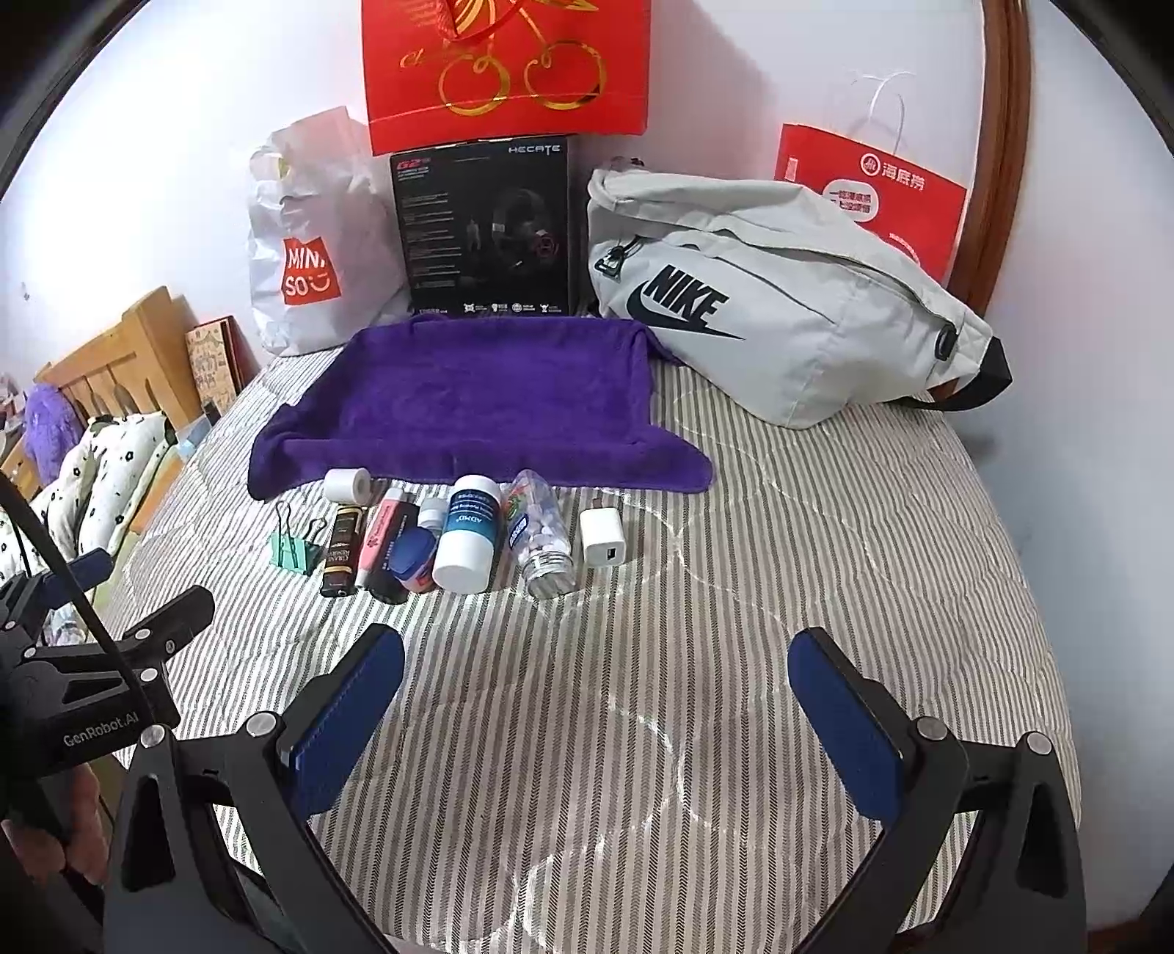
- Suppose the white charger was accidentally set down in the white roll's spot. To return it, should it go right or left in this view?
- right
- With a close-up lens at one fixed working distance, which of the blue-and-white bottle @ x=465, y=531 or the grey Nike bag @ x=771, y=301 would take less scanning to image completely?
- the blue-and-white bottle
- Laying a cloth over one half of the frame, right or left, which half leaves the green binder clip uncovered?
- right
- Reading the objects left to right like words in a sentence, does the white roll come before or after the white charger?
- before
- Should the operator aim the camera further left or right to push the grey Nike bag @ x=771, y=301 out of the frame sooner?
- left
